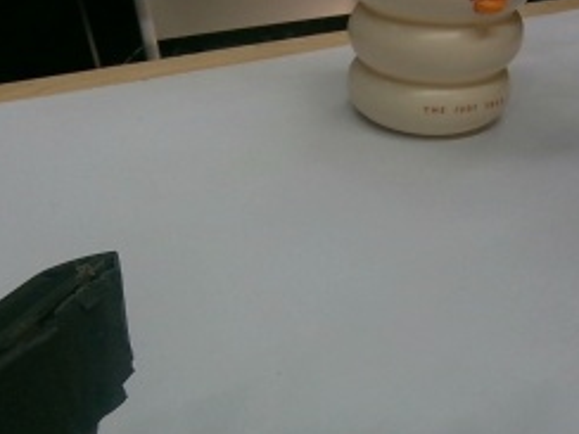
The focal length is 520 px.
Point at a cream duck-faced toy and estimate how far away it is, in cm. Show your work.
Pixel: (435, 20)
Endpoints: (357, 53), (516, 53)
Span in the image = 516 - 357 = 159 px
Actual span ≈ 8.8 cm
Distance from the camera = focal length × actual span / span in the image = 520 × 8.8 / 159 = 28.8 cm
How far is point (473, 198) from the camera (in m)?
0.265
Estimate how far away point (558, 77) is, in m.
0.389
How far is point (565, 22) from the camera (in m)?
0.489
